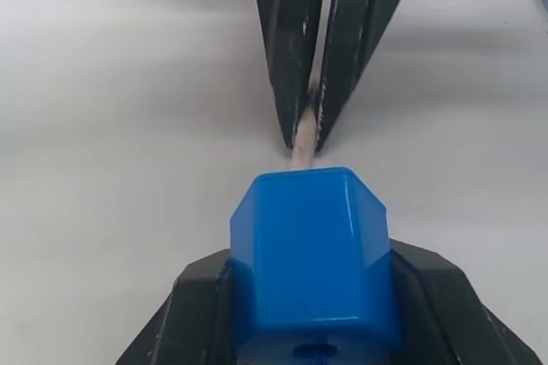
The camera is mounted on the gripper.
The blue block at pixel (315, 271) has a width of 2.8 cm.
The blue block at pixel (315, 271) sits 7.6 cm from the camera.
